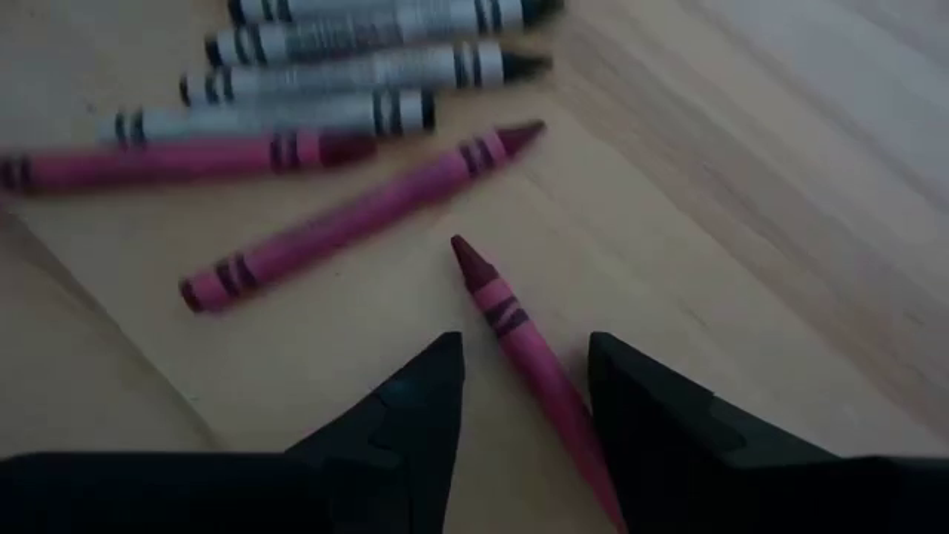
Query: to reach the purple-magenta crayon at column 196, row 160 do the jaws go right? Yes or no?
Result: No.
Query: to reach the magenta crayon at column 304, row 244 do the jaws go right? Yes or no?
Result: No.
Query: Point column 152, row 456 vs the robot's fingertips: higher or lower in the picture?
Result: Point column 152, row 456 is lower in the picture.
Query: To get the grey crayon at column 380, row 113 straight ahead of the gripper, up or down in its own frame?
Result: In gripper coordinates, pointing straight at the grey crayon at column 380, row 113 requires the gripper to move up.
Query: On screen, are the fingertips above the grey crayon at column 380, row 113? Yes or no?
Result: No.
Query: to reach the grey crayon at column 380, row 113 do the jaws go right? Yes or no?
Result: No.
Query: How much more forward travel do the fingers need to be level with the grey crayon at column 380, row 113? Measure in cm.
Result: Looks like 1.5 centimeters.
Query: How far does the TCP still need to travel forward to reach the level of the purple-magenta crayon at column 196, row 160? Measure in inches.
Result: Around 0.4 inches to go.
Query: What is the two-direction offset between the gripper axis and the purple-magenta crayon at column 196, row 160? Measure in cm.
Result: It's 7.2 centimeters to the left and 4.1 centimeters up.
